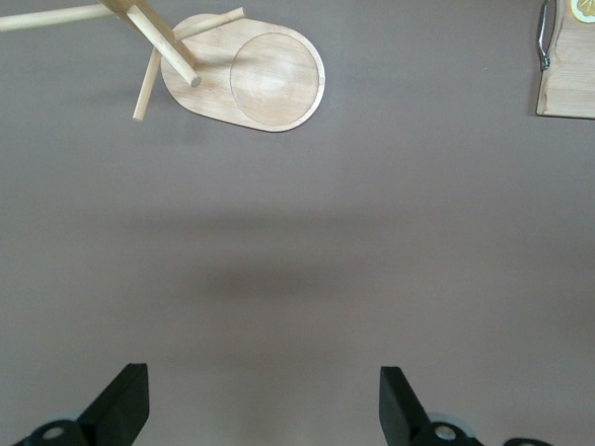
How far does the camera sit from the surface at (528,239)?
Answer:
61 cm
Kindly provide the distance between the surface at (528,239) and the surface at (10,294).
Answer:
79 cm
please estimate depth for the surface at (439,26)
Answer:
54 cm
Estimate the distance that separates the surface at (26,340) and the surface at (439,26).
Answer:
75 cm
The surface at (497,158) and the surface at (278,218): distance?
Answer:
33 cm
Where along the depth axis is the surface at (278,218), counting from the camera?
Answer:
58 cm
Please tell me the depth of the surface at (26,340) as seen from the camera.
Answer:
59 cm
